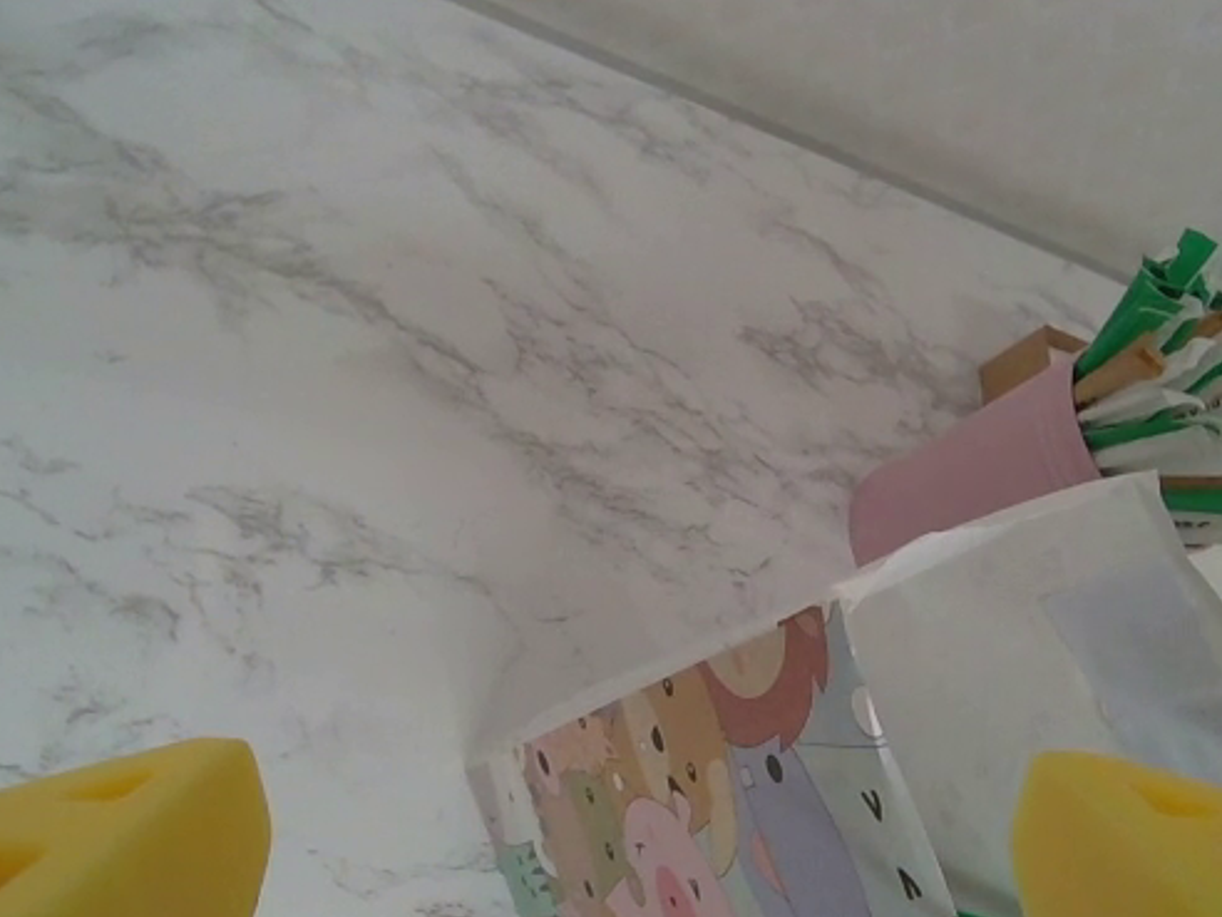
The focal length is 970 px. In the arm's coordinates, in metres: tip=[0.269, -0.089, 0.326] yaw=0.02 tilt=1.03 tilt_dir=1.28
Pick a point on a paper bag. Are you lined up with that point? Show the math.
Paper bag: pixel (711, 885)
Where the gripper would land if it went straight down: (246, 908)
Offset right in the image ≈ 0.090 m
Offset up in the image ≈ 0.003 m
Image right, in the arm's axes = (cos(yaw), sin(yaw)) = (cos(0.02), sin(0.02)) = (1.000, 0.020)
Image up, in the arm's axes = (-sin(yaw), cos(yaw)) = (-0.020, 1.000)
Move = offset right × image right + offset up × image up = 0.090 × (1.000, 0.020) + 0.003 × (-0.020, 1.000) = (0.090, 0.005) m
Goal = tip + move = (0.269, -0.089) + (0.090, 0.005) = (0.359, -0.084) m
Length of the move = √(0.090² + 0.005²) = 0.090 m
Lined up (within 0.02 m)? 0.090 ≥ 0.02, so no
